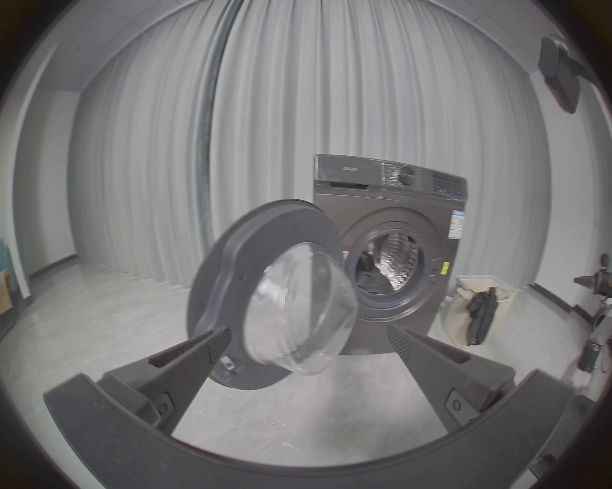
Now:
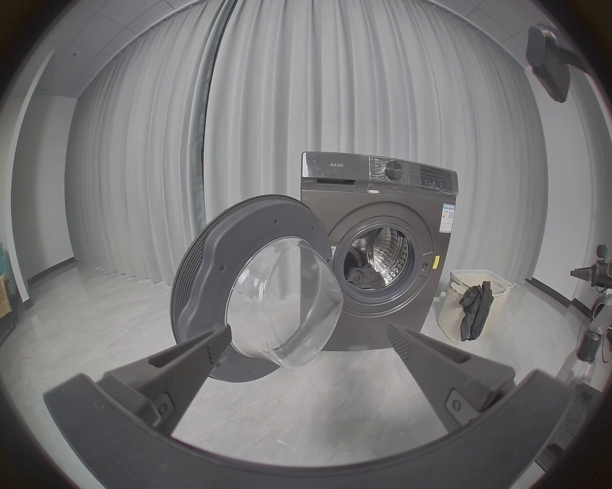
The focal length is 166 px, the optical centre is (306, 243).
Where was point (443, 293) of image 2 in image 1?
[448, 298]
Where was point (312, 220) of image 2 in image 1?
[328, 225]
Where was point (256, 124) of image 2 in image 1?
[264, 125]
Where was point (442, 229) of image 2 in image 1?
[451, 235]
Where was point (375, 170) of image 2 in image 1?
[389, 175]
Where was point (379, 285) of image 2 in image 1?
[387, 289]
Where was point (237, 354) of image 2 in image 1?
[252, 362]
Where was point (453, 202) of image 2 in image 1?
[463, 209]
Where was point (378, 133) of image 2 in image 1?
[387, 136]
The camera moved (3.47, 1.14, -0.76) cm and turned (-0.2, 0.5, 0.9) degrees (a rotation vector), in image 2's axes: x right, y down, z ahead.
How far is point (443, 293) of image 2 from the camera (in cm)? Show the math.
In image 1: (448, 298)
Lens distortion: too large to triangulate
Depth by eye ~ 106.5 cm
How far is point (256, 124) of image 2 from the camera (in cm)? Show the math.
In image 1: (264, 125)
Lens distortion: too large to triangulate
Depth by eye ~ 83.6 cm
